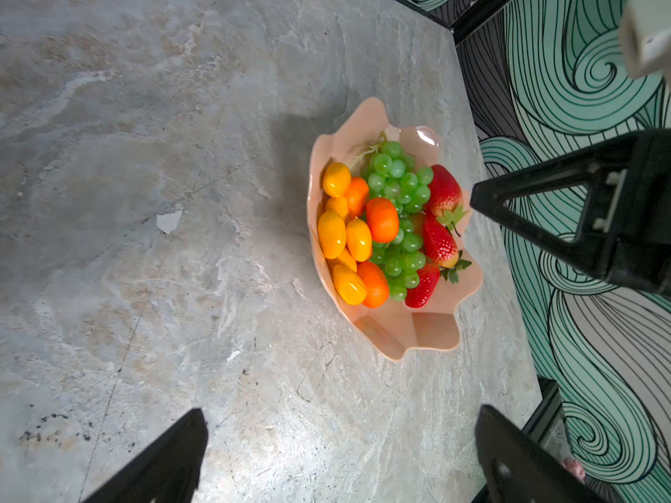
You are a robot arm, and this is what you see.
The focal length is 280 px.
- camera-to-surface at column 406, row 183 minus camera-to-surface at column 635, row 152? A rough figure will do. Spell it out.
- Seventeen centimetres
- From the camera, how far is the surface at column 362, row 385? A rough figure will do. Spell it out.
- Thirty centimetres
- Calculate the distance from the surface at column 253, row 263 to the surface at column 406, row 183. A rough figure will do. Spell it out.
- Seventeen centimetres
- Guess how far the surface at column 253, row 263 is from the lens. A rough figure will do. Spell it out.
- Twenty-six centimetres
